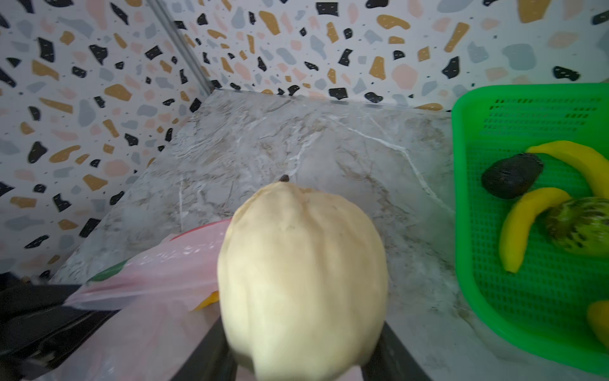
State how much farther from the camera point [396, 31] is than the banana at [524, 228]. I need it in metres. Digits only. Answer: 0.133
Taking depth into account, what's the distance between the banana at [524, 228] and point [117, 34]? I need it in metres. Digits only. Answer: 0.971
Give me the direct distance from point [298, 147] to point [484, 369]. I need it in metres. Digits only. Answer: 0.481
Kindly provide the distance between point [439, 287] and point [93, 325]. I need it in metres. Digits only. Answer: 0.421
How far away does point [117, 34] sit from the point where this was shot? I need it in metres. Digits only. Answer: 0.581
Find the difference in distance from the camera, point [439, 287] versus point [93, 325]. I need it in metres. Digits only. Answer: 0.131
